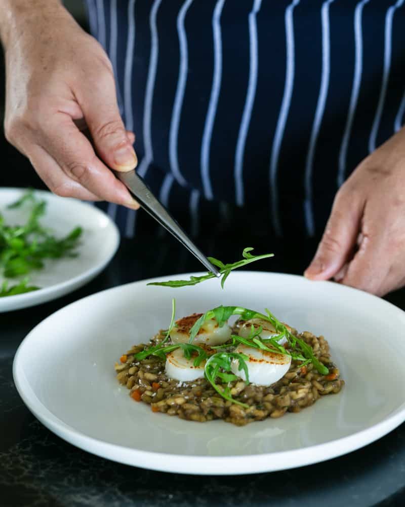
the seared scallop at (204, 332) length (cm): 4.0
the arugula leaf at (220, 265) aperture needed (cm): 2.2
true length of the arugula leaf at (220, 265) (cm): 8.8
